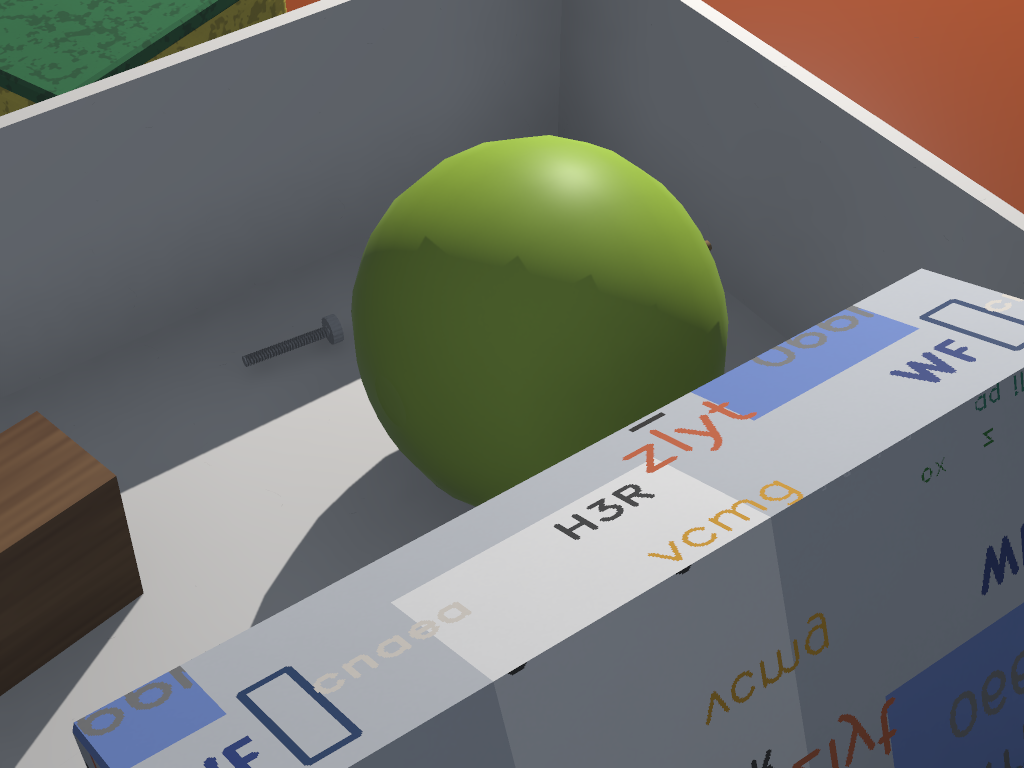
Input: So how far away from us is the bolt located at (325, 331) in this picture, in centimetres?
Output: 41.6
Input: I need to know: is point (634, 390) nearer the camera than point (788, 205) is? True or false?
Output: True.
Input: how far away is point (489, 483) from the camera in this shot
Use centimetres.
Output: 34.0
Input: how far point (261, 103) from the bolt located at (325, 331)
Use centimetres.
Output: 5.7
